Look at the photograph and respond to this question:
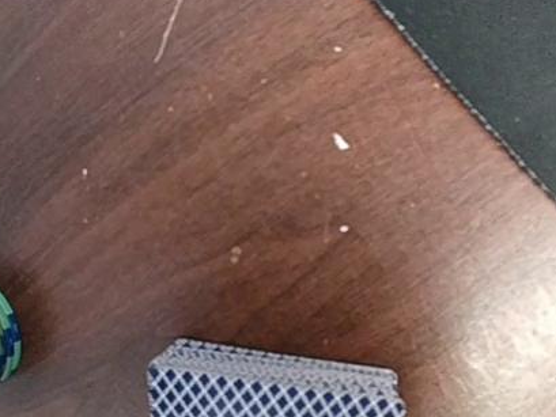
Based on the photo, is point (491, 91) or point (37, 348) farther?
point (37, 348)

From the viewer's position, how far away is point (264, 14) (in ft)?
0.37

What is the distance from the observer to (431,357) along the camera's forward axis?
0.369 feet

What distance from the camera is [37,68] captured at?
124 millimetres

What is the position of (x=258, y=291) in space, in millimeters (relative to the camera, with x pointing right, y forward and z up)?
(-5, 118, -22)

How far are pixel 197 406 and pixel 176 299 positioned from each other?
0.101 feet

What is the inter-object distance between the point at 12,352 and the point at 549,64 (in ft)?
0.59

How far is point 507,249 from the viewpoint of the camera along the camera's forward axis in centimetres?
10.8

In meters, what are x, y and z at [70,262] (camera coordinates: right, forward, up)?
(-0.062, 0.126, -0.015)

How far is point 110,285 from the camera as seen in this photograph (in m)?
0.12

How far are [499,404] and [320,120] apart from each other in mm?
92

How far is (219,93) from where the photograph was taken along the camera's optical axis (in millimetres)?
116

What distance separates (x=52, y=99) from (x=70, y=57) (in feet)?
0.04

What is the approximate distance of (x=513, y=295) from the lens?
0.11 metres

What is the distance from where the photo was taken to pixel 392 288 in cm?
11.3

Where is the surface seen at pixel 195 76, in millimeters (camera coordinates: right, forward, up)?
(-22, 117, 35)

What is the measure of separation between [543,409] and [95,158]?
148 millimetres

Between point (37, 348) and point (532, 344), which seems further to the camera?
point (37, 348)

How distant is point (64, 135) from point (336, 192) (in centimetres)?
8.0

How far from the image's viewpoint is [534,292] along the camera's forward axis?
107mm
